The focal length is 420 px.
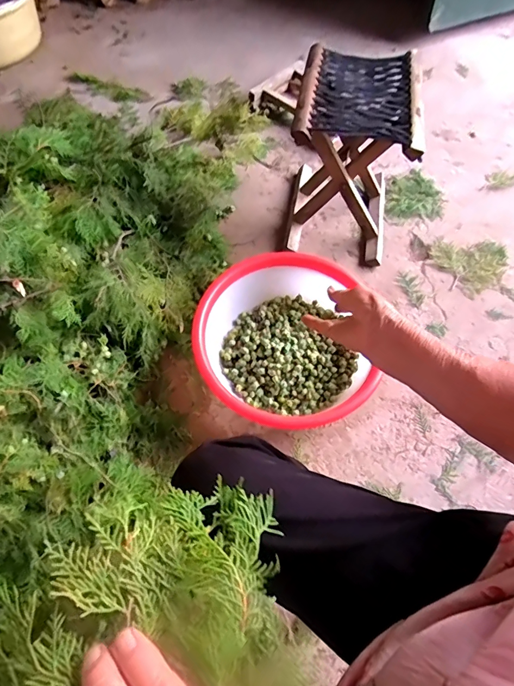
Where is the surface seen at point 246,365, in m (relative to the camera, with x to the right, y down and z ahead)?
(-0.022, 0.046, 0.869)

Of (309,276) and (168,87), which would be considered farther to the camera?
(168,87)

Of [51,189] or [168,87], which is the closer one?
[51,189]

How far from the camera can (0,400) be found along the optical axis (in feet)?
2.12

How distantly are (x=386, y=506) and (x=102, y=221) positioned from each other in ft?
2.67

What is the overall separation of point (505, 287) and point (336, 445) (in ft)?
1.84

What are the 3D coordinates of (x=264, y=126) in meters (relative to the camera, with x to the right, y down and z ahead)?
(0.022, -0.661, 1.289)

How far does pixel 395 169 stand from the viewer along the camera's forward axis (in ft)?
3.95

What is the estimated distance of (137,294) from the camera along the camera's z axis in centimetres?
85.5

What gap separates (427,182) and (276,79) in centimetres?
59.6

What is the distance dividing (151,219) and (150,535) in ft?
2.93

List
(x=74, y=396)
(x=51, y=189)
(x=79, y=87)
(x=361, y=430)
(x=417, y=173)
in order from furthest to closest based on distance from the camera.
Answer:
(x=79, y=87) > (x=417, y=173) > (x=51, y=189) > (x=361, y=430) > (x=74, y=396)

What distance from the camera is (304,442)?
82.9cm

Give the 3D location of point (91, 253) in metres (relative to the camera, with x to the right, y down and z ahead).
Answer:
(-0.367, -0.199, 0.931)

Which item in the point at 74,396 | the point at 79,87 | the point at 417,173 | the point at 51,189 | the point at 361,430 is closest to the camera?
the point at 74,396

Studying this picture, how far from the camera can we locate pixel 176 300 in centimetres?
94.4

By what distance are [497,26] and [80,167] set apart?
1.32 m

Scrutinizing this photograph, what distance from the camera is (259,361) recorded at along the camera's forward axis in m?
0.86

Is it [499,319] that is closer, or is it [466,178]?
[499,319]

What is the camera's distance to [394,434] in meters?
0.83

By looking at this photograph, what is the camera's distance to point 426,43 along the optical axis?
4.713 feet

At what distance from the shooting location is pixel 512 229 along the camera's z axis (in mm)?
1060

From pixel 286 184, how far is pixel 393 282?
42.1 cm
